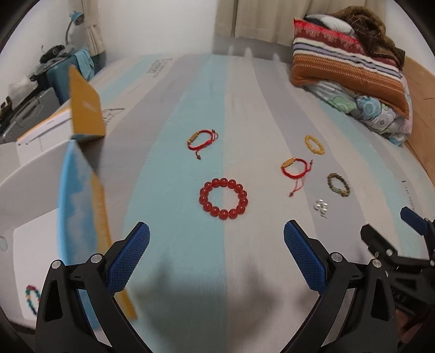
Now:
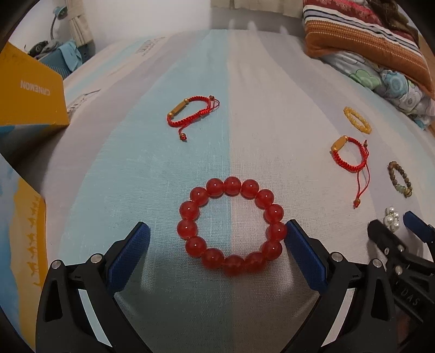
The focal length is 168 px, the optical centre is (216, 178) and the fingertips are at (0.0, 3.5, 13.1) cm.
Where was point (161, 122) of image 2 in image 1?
[183, 146]
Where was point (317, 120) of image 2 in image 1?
[278, 147]
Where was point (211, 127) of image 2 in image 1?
[213, 151]
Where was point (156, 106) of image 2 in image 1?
[177, 132]
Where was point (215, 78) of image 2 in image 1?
[215, 111]
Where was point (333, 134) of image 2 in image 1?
[288, 155]
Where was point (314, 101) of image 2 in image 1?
[281, 132]
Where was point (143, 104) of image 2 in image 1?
[167, 130]
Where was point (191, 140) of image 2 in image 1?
[203, 159]
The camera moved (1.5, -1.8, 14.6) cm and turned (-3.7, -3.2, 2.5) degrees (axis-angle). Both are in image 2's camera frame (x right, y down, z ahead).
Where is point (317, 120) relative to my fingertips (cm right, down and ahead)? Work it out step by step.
In image 1: (278, 147)
Lens distortion: too large to triangulate
Estimated depth: about 19.1 cm
Right of the camera: about 13.9 cm
Down from the camera: about -8.0 cm
From the fingertips = (right, down, depth) - fingertips = (13.9, -8.0, 19.1) - (0.0, 3.5, 13.1) = (13.9, -11.5, 6.0) cm
If I closed now, would that point be between the fingertips? no
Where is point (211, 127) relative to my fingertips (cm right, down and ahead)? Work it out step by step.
In image 1: (213, 151)
Lens distortion: too large to triangulate
Estimated depth: about 17.7 cm
Right of the camera: about -0.5 cm
Down from the camera: about -5.6 cm
From the fingertips = (right, down, depth) - fingertips = (-0.5, -5.6, 17.7) - (0.0, 3.5, 13.1) = (-0.5, -9.1, 4.6) cm
If I closed now, would that point be between the fingertips? no
